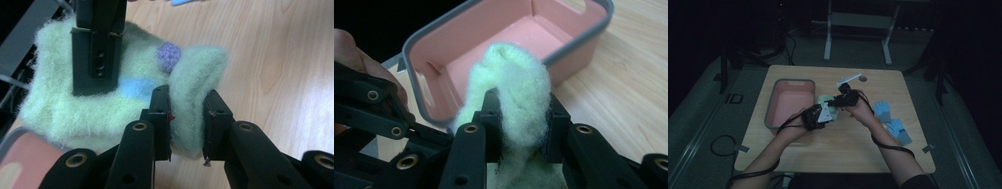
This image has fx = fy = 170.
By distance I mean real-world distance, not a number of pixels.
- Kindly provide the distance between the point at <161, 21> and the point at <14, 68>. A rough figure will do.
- 1474 millimetres.
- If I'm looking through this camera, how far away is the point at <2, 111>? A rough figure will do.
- 1187 millimetres.
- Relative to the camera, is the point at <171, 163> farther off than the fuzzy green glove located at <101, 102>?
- Yes.
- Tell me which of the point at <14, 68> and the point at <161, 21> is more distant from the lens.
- The point at <14, 68>.
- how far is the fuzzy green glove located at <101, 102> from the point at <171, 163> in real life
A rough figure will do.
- 147 millimetres.
